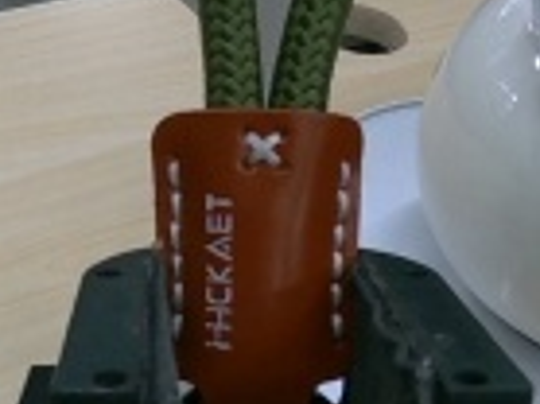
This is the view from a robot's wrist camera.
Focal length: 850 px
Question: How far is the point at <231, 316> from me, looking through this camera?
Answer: 8.7 cm.

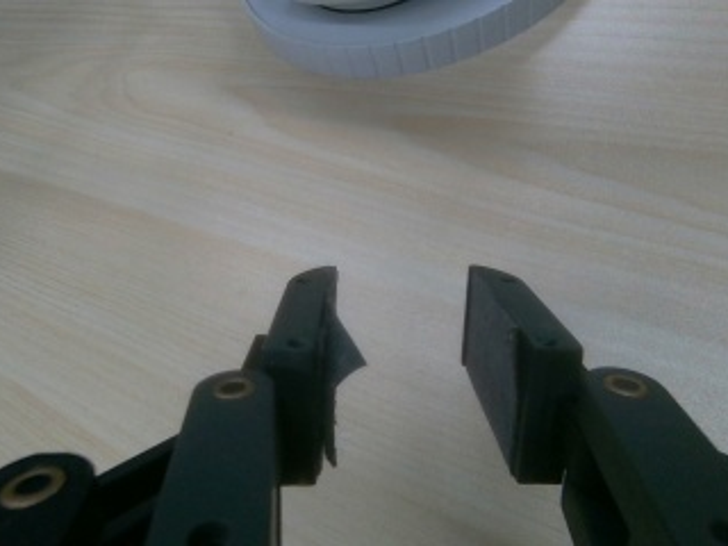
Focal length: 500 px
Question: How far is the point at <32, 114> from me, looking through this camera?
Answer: 26.4 cm.

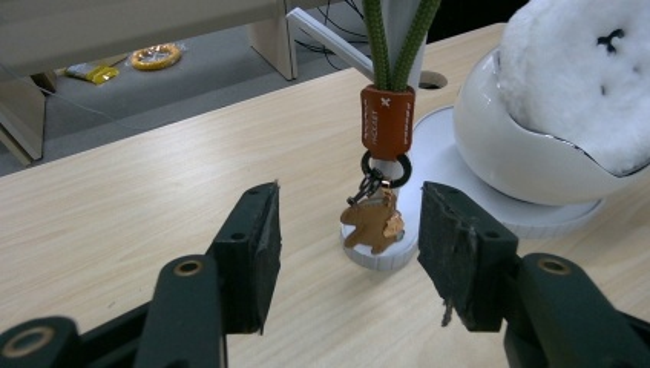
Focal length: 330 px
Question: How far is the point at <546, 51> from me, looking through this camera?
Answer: 19.2 cm.

